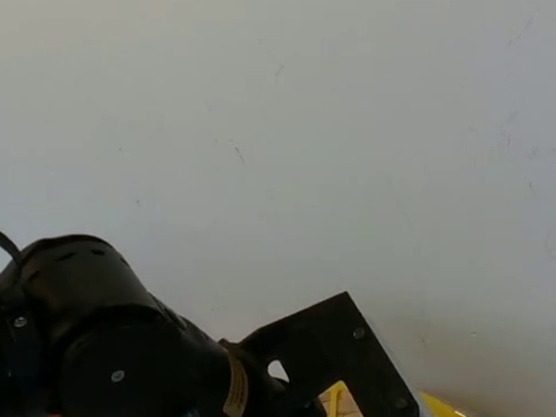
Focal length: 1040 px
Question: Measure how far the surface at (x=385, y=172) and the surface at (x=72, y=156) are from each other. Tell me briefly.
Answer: I get 26.8cm.

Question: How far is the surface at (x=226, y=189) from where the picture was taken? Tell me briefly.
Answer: That's 74.9cm.

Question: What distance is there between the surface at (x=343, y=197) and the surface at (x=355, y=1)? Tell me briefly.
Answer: 14.8cm or so.

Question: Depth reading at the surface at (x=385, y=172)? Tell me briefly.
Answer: Approximately 67.0cm.

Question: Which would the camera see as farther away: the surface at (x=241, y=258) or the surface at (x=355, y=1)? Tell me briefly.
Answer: The surface at (x=241, y=258) is further.

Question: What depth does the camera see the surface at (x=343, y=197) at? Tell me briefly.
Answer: Maybe 70.0cm.

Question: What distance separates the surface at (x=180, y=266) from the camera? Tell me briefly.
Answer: Roughly 82.6cm.

